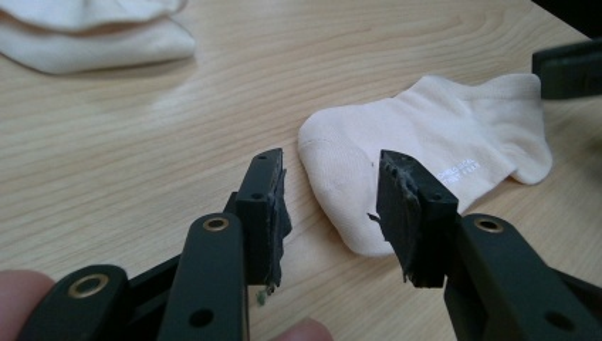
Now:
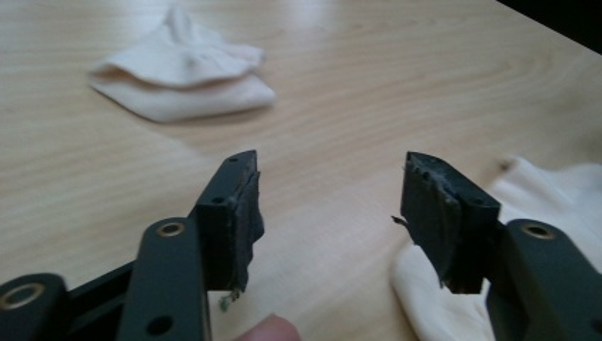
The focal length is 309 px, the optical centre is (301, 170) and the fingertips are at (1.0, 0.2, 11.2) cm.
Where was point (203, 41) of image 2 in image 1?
out of view
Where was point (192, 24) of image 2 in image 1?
out of view
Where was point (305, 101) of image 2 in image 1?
[234, 53]
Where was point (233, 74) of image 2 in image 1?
[139, 17]
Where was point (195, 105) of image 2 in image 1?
[93, 54]
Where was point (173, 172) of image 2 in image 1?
[68, 131]
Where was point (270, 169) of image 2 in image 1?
[186, 127]
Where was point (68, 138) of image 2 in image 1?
out of view
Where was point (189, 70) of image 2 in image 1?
[83, 11]
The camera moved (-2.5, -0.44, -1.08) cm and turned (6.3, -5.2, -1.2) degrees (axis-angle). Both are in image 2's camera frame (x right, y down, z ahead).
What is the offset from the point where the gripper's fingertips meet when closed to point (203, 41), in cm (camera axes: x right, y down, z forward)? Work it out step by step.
Same point in image 1: out of view, so can't triangulate
Depth ≈ 21.2 cm
Right of the camera = (x - centre x) × depth / focal length = (203 - 301) × 21.2 / 309 = -6.7 cm
Down from the camera = (y - centre y) × depth / focal length = (41 - 170) × 21.2 / 309 = -8.9 cm
From the fingertips = (right, down, depth) - fingertips = (-6.7, -8.9, 21.2) - (1.0, 0.2, 11.2) = (-7.7, -9.1, 10.0) cm
If I closed now, would that point be between the fingertips? no
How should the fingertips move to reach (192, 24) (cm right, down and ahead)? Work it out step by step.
Same point in image 1: out of view, so can't triangulate
Depth ≈ 22.1 cm
Right of the camera = (x - centre x) × depth / focal length = (192 - 301) × 22.1 / 309 = -7.8 cm
Down from the camera = (y - centre y) × depth / focal length = (24 - 170) × 22.1 / 309 = -10.4 cm
From the fingertips = (right, down, depth) - fingertips = (-7.8, -10.4, 22.1) - (1.0, 0.2, 11.2) = (-8.8, -10.6, 10.9) cm
If I closed now, would that point be between the fingertips? no
